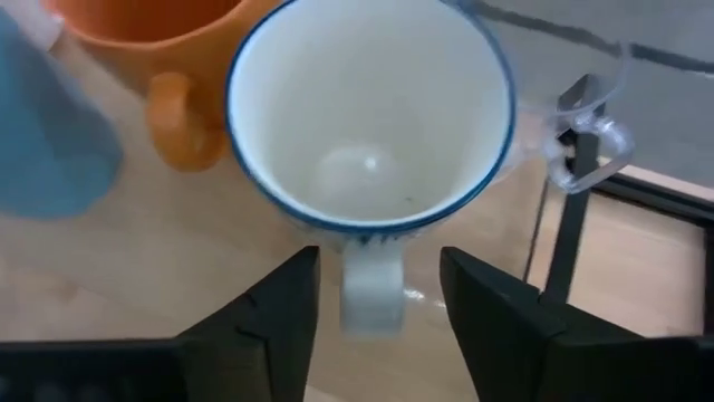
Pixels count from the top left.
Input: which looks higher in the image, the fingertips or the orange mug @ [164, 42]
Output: In the image, the orange mug @ [164, 42] appears higher than the fingertips.
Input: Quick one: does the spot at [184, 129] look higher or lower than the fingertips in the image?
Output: The spot at [184, 129] is higher in the image.
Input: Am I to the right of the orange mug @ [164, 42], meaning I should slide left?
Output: yes
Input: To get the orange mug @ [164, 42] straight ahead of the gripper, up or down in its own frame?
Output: You'd move up.
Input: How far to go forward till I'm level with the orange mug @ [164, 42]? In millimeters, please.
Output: About 34 millimeters, forward only.
